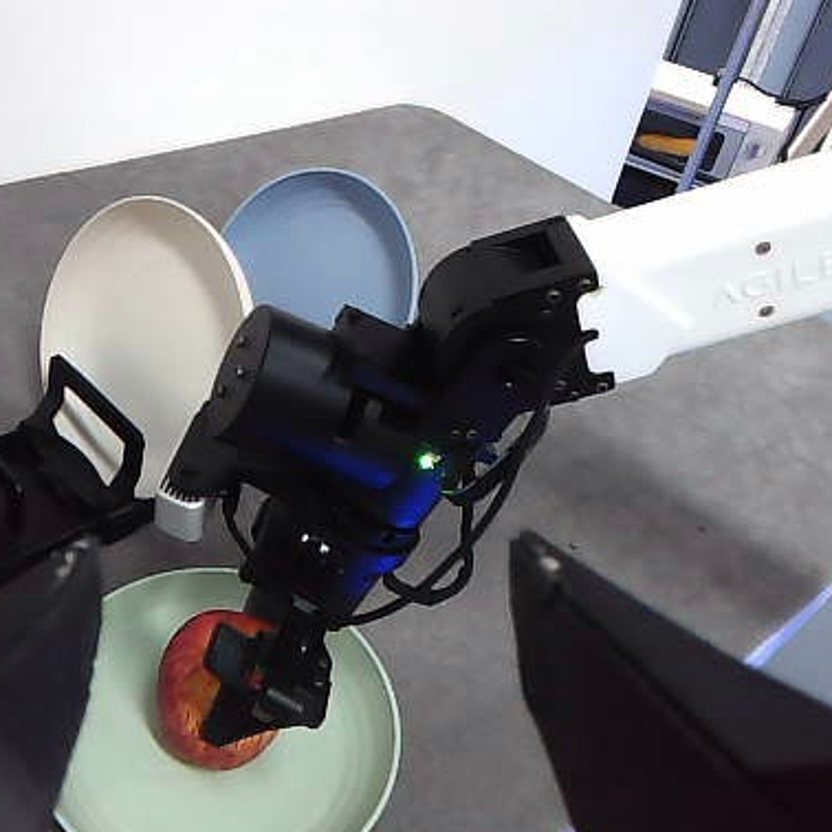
The sideways and vertical offset from the gripper's axis to the plate at x=335, y=815 is 1 cm right and 33 cm down.
From the hand's current position, the apple at x=181, y=696 is to the left.
In the tool frame, the up-or-down offset from the tool line to the apple at x=181, y=696 is 27 cm down.
The axial distance from the jaws to the apple at x=181, y=696 is 31 cm.
Ignoring sideways offset, the plate at x=335, y=815 is ahead of the fingertips along the gripper's axis by 29 cm.
